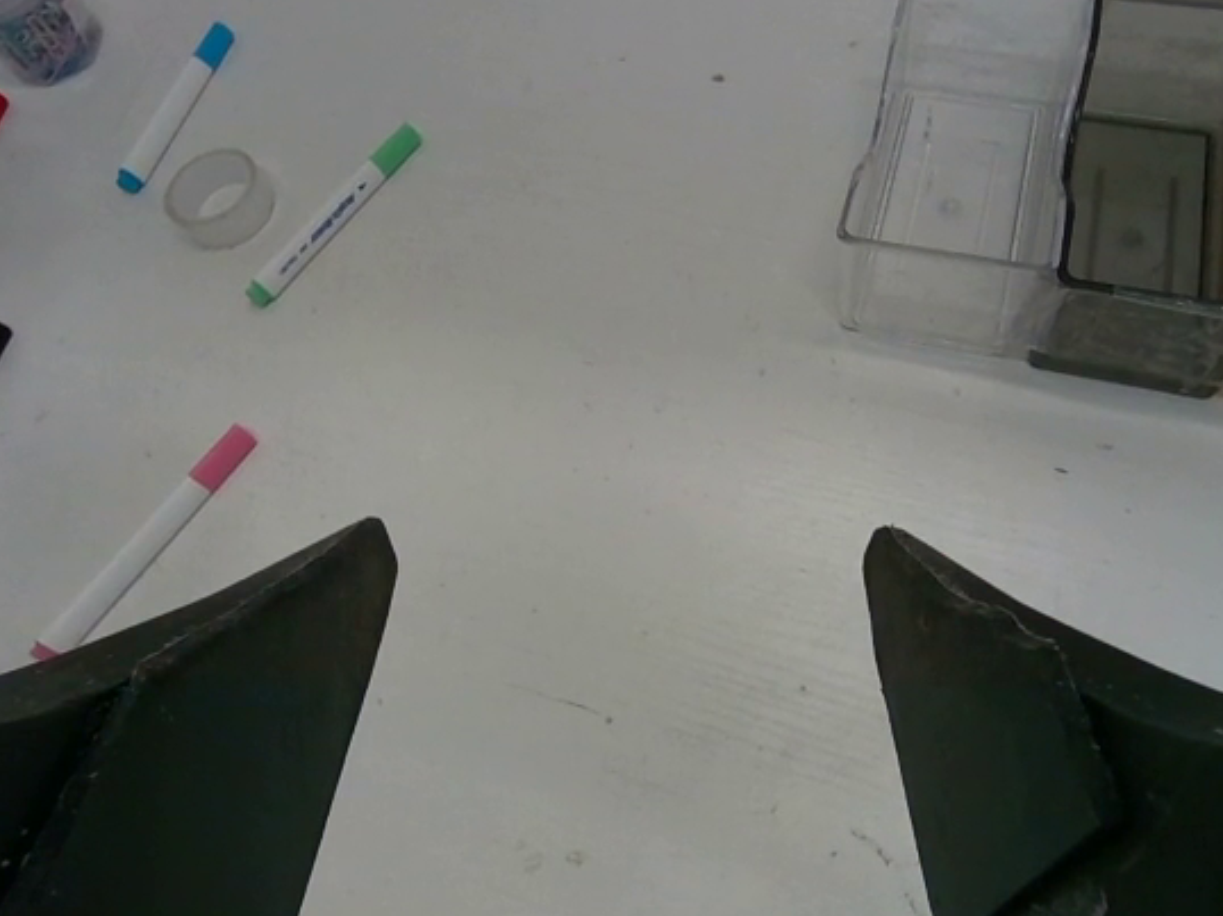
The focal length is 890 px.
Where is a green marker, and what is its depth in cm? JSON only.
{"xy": [403, 144], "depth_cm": 46.5}
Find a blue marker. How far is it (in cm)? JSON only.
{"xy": [142, 162], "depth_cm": 48.1}
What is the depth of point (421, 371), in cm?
40.9
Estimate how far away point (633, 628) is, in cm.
34.5
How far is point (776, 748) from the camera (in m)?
0.320
